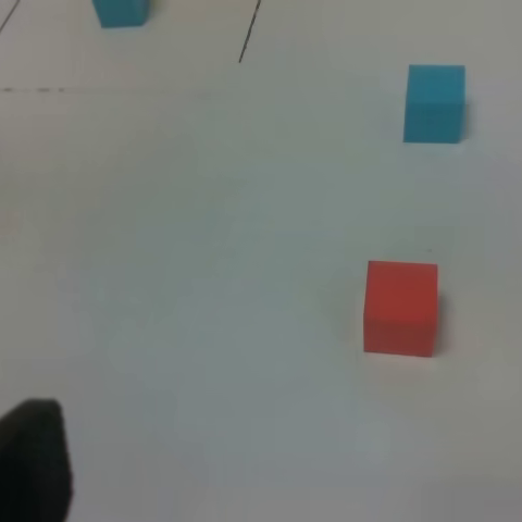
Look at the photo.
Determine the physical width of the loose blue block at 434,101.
~40 millimetres

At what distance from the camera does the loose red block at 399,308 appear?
~370 millimetres

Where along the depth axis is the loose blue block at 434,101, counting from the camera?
~467 millimetres

